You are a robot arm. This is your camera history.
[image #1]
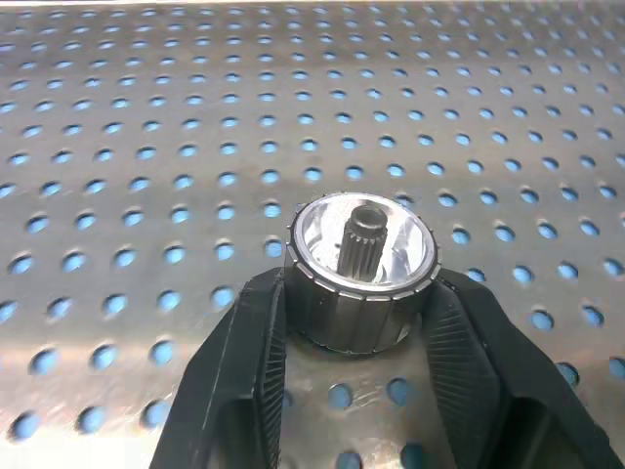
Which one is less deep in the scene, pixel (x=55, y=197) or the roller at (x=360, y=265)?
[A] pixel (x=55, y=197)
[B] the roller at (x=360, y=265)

[B] the roller at (x=360, y=265)

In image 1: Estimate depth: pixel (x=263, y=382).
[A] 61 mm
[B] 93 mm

[A] 61 mm

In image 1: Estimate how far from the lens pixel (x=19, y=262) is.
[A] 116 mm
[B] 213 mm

[A] 116 mm

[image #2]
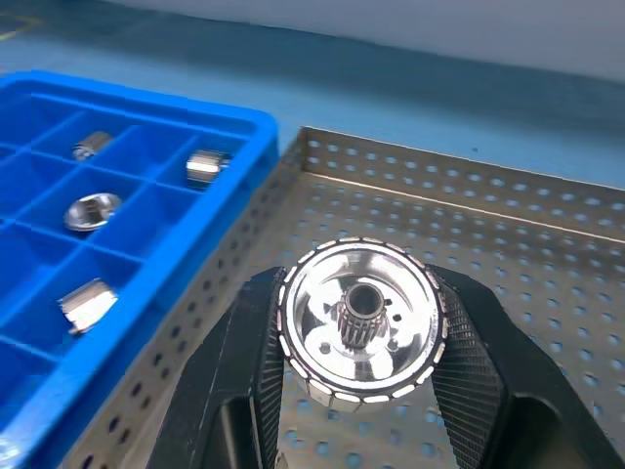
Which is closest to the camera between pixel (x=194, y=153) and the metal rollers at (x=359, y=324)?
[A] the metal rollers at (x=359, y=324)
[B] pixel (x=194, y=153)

[A] the metal rollers at (x=359, y=324)

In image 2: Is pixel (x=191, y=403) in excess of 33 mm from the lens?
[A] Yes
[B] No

[A] Yes

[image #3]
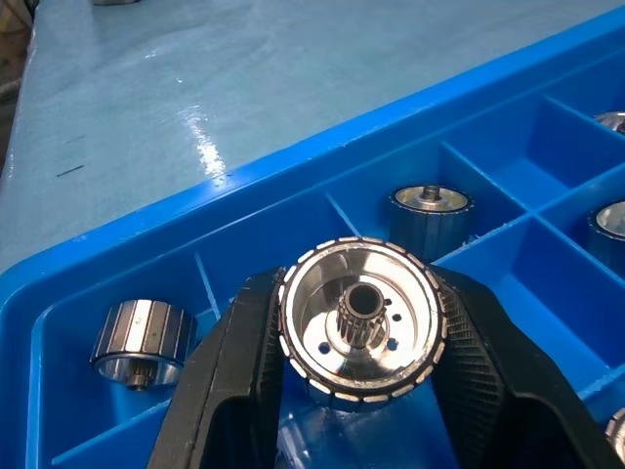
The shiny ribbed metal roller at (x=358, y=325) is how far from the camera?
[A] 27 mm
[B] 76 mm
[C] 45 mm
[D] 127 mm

[B] 76 mm

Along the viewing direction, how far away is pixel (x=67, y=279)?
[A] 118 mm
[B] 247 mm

[A] 118 mm

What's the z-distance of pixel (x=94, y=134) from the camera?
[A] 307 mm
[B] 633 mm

[A] 307 mm

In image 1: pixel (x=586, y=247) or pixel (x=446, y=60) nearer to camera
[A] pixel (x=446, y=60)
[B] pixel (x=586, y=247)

[B] pixel (x=586, y=247)

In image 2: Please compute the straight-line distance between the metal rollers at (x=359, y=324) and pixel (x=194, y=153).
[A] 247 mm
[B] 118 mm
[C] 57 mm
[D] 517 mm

[A] 247 mm

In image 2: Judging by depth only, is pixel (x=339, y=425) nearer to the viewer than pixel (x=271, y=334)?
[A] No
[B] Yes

[A] No

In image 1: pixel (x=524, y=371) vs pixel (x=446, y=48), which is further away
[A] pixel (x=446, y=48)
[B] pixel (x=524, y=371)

[A] pixel (x=446, y=48)

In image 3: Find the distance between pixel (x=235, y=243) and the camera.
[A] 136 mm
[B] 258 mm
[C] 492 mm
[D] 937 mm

[A] 136 mm

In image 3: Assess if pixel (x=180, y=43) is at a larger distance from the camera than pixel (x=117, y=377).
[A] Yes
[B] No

[A] Yes

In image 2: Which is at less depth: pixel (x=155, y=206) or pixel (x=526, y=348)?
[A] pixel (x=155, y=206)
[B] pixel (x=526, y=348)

[B] pixel (x=526, y=348)

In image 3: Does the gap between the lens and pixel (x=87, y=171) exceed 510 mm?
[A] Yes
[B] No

[B] No

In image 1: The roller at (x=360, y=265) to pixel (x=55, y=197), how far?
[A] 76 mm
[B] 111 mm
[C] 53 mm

[B] 111 mm

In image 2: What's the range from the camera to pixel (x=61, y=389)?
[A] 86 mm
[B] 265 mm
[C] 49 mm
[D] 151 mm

[D] 151 mm

